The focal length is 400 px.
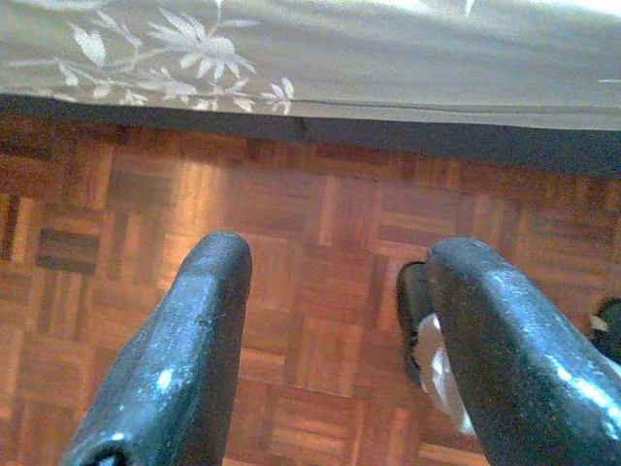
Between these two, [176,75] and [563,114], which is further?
[176,75]

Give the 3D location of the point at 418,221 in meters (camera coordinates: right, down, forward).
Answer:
(0.184, -0.018, 0.662)

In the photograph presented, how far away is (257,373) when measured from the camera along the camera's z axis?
0.690m

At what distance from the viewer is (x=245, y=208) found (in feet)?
2.278

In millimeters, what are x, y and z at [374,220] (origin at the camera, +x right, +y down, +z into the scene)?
(110, -19, 670)

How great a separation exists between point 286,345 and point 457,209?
1.231 ft

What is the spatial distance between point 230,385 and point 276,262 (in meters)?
0.612

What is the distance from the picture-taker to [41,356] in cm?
74.2

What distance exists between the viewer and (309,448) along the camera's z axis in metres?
0.683

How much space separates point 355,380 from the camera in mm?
672

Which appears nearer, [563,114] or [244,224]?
[563,114]

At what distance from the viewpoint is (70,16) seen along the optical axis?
0.361m

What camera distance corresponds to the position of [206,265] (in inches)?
3.10

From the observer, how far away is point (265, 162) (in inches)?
27.19

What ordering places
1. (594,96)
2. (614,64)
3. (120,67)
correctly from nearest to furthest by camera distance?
1. (614,64)
2. (594,96)
3. (120,67)

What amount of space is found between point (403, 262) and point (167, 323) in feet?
2.063

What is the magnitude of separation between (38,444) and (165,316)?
36.43 inches

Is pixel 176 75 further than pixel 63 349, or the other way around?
pixel 63 349

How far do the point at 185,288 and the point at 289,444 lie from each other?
71.6 centimetres

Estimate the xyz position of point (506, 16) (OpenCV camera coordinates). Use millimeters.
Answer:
(142, -155, 277)

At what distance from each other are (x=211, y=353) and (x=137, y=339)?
12mm

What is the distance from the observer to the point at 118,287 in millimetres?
721

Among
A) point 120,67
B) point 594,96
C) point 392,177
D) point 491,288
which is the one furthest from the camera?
point 392,177
